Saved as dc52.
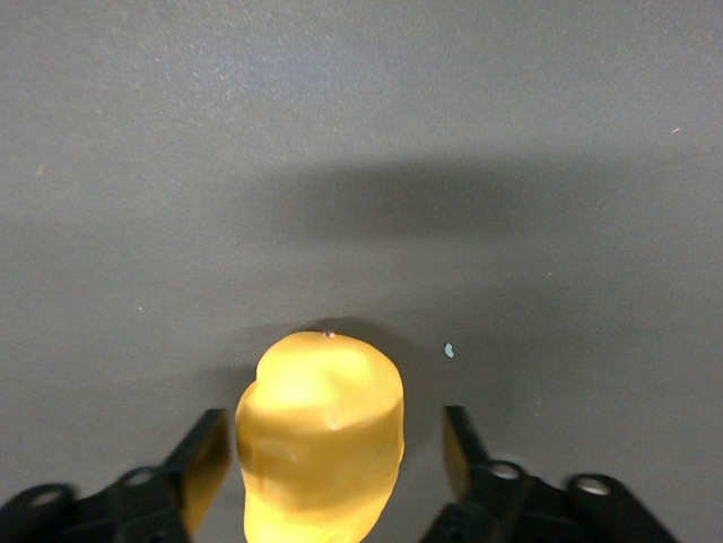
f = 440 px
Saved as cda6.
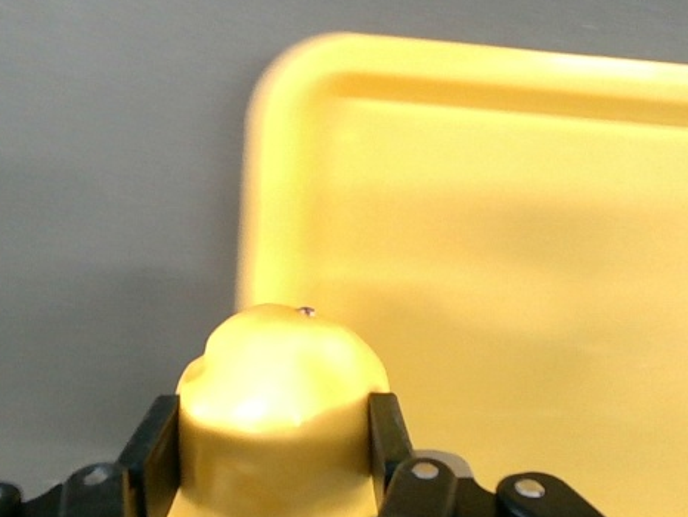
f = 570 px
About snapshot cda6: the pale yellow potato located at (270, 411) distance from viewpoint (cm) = 14
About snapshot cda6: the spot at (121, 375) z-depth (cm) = 27
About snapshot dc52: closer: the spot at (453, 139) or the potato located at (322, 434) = potato located at (322, 434)
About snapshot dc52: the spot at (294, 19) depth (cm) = 15
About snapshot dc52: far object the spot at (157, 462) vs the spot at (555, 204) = spot at (157, 462)
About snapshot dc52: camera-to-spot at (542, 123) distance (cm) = 16
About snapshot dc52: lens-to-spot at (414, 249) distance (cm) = 17
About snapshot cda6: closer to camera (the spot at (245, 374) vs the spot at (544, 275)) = spot at (245, 374)
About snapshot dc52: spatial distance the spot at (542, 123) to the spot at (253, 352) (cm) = 14
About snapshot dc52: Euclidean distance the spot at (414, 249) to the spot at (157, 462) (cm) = 15
